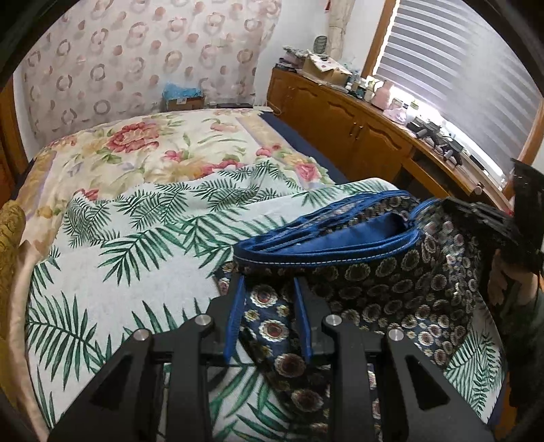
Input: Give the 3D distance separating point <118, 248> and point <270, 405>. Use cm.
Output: 17.2 centimetres.
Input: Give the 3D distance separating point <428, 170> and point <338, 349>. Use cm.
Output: 128.3 centimetres.
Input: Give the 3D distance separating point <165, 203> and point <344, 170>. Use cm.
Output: 126.1 centimetres.
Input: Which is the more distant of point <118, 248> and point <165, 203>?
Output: Point <165, 203>.
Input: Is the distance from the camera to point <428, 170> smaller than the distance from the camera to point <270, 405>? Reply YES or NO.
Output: NO.
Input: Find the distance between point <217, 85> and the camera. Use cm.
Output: 150.1 centimetres.
